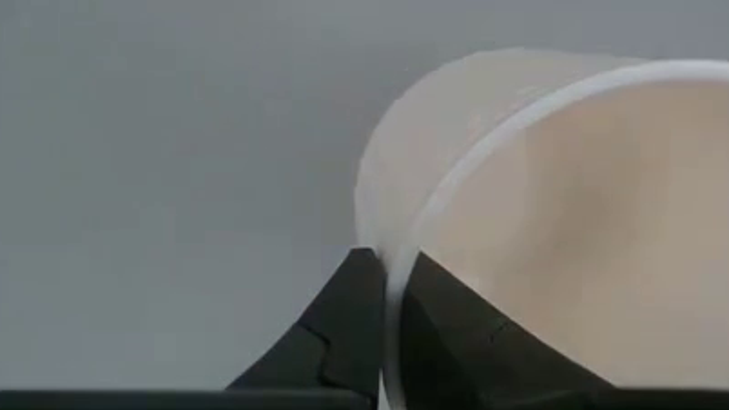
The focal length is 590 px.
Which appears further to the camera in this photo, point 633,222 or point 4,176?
point 4,176

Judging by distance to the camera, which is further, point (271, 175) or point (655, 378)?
point (271, 175)

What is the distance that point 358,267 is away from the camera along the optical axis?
0.314 ft

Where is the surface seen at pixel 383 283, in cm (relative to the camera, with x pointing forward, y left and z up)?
(9.0, -0.3, -1.2)

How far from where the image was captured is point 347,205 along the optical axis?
0.223m

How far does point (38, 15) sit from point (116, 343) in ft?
0.385

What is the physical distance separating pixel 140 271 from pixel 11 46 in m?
0.087

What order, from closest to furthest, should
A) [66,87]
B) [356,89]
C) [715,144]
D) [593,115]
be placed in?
[715,144], [593,115], [66,87], [356,89]

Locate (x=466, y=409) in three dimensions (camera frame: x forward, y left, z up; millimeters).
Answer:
(64, -11, -21)

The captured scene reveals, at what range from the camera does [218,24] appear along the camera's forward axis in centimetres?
19.5

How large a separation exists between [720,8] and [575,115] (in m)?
0.141

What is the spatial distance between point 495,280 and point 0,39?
17.2 centimetres

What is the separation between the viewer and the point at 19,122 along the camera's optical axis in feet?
0.610

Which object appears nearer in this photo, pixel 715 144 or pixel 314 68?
pixel 715 144

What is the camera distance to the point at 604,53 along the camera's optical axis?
0.775 ft

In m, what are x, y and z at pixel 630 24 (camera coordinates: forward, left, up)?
(0.236, -0.105, 0.072)

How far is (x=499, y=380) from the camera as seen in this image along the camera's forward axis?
0.206 ft

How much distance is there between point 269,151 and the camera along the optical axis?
210 millimetres

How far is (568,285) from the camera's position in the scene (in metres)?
0.163

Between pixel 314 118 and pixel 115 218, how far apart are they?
79 millimetres

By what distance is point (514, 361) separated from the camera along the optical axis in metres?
0.067

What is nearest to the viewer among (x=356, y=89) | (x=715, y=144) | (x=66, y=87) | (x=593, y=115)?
(x=715, y=144)

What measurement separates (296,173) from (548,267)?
93mm
